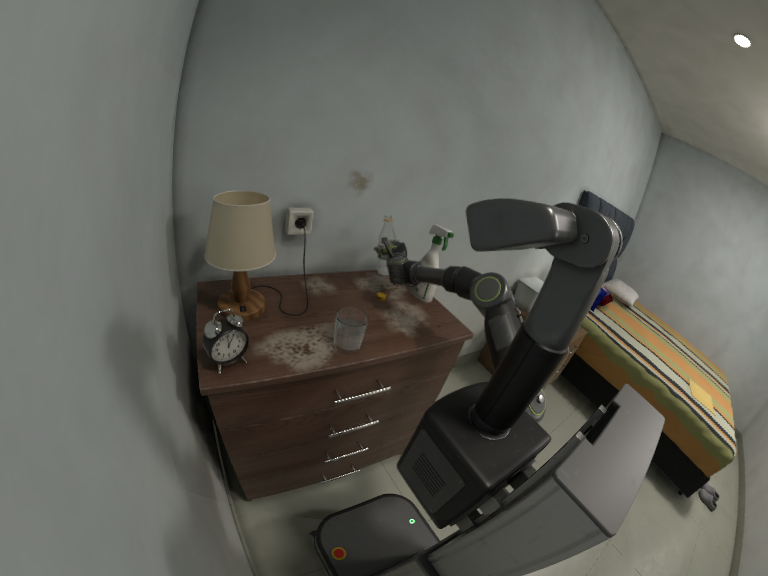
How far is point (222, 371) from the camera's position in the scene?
577 mm

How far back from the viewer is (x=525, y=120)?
115.2 cm

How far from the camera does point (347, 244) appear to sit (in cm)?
106.9

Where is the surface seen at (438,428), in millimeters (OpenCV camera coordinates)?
(72, 185, 359)

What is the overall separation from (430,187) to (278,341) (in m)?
0.799

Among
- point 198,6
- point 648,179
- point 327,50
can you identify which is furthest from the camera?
point 648,179

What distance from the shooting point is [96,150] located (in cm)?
17.3

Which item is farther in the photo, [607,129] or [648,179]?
[648,179]

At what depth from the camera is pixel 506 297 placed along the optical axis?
0.598 m

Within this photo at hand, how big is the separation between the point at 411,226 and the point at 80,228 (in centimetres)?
109.4

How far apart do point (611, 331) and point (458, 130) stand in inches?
73.84

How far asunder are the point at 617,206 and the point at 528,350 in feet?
10.098

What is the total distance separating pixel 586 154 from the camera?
1.548 metres

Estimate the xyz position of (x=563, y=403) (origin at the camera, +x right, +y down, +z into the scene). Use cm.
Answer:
(134.5, 86.6, 184.3)

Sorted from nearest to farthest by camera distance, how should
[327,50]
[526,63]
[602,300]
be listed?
1. [327,50]
2. [526,63]
3. [602,300]

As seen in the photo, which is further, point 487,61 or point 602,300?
point 602,300

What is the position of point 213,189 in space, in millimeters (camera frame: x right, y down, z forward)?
(-491, -284, 732)

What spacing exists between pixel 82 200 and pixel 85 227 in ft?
0.085

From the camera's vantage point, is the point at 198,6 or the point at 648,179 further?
the point at 648,179

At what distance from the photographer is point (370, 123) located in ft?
2.819

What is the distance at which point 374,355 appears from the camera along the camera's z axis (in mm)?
749

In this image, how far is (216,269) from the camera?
0.861 meters

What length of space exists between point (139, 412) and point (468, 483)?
431 mm
